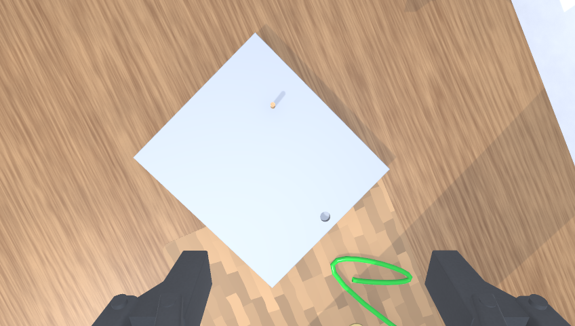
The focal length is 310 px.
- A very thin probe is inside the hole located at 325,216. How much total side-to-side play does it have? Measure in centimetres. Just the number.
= 1.0
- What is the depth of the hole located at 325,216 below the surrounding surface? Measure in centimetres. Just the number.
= 0.6
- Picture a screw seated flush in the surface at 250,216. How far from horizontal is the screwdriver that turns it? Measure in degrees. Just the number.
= 90
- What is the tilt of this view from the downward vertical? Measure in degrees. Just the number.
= 4
